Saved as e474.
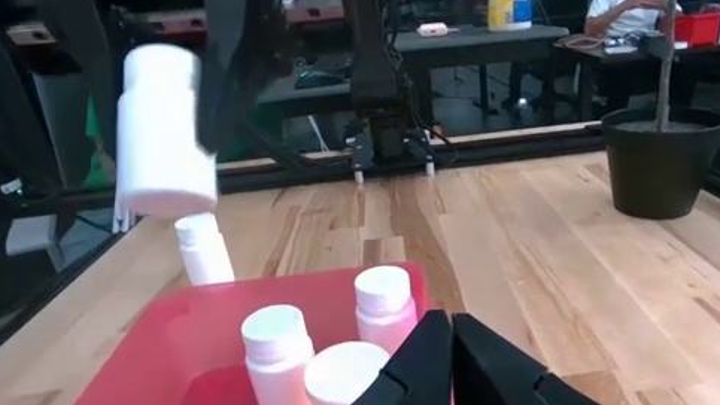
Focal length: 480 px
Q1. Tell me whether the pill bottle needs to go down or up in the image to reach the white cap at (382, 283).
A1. up

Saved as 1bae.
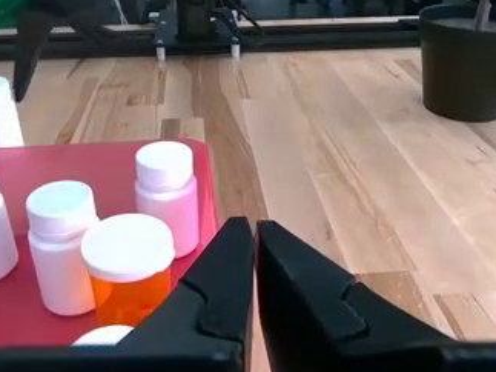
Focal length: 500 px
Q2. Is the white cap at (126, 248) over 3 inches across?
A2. No.

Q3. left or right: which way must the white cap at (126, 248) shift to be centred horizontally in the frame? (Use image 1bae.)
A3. right

